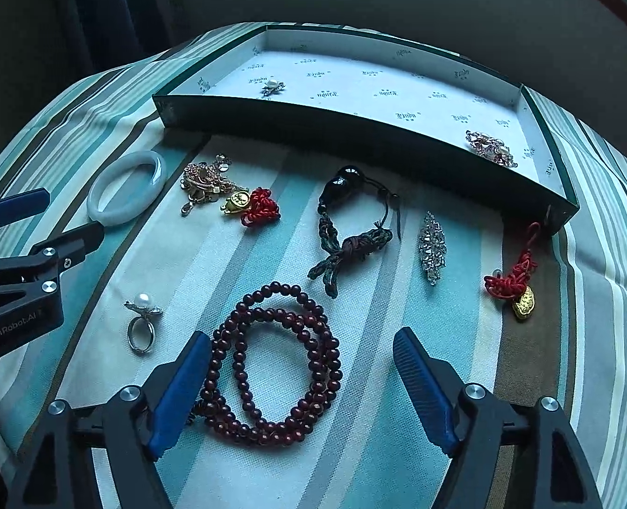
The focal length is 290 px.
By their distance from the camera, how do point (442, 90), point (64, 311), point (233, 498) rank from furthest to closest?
point (442, 90) → point (64, 311) → point (233, 498)

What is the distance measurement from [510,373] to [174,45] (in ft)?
3.47

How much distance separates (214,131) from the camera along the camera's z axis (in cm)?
19.7

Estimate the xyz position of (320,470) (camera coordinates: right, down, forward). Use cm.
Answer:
(0.4, 9.0, 9.4)

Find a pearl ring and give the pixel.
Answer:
(141, 326)

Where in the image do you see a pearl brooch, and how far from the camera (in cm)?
(272, 85), 22.7 cm

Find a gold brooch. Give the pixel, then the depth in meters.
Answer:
(491,148), 0.184 meters

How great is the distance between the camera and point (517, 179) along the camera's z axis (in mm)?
136

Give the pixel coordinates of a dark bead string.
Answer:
(279,358)

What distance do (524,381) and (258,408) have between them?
134mm

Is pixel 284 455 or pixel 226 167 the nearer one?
pixel 284 455

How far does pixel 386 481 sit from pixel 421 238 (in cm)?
12.3

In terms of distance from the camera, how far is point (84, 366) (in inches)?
4.31

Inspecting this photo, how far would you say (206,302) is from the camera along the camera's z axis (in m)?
0.13

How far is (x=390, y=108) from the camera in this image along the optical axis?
0.22 meters

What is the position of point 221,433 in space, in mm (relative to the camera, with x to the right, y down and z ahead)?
(-37, 73, 96)

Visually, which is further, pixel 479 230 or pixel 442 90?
pixel 442 90

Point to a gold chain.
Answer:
[206,179]

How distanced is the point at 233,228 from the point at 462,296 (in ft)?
0.42

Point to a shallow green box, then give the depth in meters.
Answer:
[346, 127], 0.159 meters

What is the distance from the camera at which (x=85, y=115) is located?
0.24 m

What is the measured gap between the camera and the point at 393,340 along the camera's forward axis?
0.12 m

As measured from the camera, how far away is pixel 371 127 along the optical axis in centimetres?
15.2
